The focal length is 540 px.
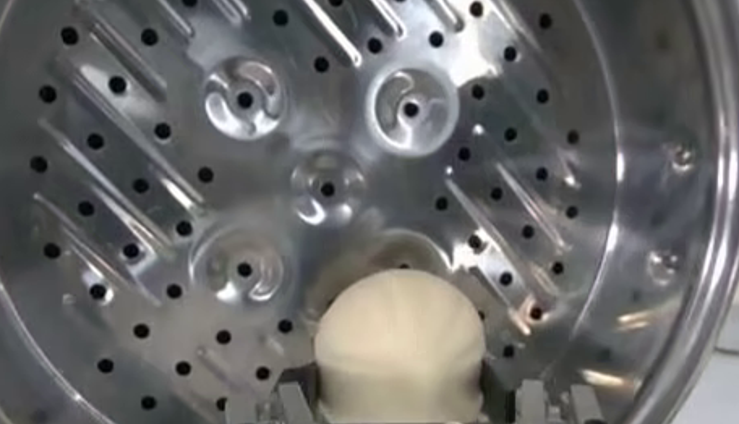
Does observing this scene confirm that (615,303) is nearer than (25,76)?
No

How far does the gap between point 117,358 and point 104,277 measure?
3.7 cm

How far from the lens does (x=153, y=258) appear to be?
0.757 feet

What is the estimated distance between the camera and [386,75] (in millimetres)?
238

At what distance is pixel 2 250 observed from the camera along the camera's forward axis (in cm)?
21.9

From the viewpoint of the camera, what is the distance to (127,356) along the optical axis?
0.765 ft

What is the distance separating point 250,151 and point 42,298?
108 mm

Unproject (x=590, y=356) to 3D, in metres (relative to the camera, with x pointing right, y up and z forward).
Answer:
(0.105, -0.069, 0.246)

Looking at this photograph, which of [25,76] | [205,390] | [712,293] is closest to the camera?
[712,293]

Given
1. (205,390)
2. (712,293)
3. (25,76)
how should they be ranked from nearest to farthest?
1. (712,293)
2. (25,76)
3. (205,390)

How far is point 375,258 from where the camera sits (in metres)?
0.246

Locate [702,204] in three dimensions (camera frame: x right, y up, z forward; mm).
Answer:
(129, 3, 204)

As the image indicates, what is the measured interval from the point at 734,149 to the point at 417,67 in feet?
0.420

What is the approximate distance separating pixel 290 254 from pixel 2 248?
117mm

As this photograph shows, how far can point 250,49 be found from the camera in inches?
8.97

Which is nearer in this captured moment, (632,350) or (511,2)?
(632,350)

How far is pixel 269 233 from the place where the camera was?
237 millimetres

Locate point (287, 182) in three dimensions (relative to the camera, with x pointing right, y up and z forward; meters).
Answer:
(-0.036, 0.013, 0.236)

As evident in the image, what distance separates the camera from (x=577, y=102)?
9.99 inches

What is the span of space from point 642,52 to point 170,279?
0.222 m

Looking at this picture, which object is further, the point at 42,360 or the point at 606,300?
the point at 606,300

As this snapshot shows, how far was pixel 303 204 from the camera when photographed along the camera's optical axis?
23.8 cm

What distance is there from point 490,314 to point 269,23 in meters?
0.165
